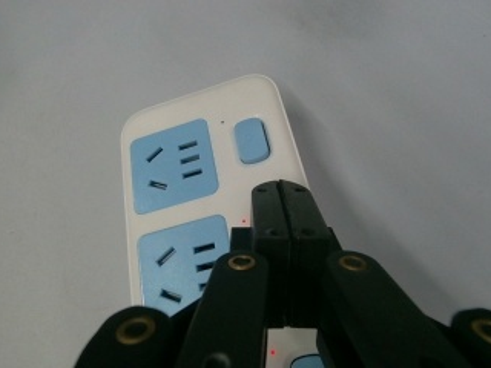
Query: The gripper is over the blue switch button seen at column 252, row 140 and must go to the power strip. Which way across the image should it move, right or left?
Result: Left.
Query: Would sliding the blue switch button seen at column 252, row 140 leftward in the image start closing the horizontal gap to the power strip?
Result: Yes.
